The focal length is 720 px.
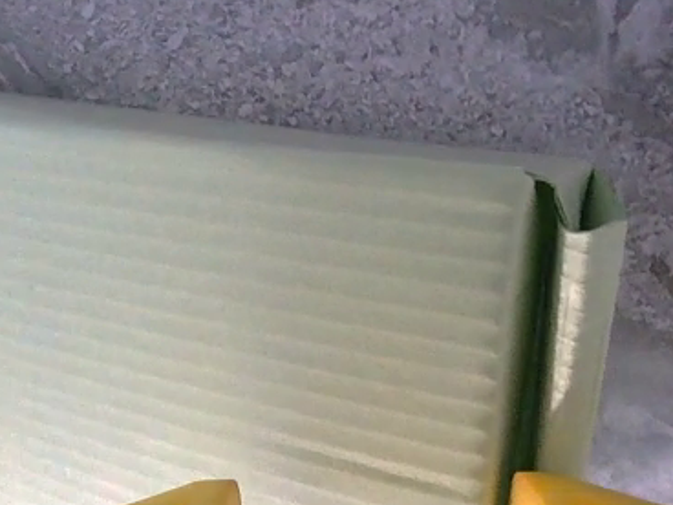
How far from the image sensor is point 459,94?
124mm

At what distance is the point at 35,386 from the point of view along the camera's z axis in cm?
13.4

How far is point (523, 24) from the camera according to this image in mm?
117

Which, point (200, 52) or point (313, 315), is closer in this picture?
point (313, 315)

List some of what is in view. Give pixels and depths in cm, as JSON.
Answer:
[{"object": "top panel", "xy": [207, 313], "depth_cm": 11.6}]

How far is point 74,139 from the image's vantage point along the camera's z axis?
12.0 cm

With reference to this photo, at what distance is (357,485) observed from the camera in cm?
11.1

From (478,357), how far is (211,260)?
0.146ft

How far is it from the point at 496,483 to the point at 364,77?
0.073 metres

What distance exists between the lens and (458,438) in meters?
0.102

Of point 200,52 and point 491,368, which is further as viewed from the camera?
point 200,52

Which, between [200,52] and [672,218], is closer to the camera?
[672,218]

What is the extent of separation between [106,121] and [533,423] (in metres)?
0.084

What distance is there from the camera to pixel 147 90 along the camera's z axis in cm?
15.1

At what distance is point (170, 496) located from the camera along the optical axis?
0.283 feet

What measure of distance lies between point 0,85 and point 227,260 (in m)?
0.091

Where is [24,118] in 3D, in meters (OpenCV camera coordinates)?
(-0.053, -0.023, 0.124)

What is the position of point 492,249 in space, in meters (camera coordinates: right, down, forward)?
(0.021, 0.000, 0.096)
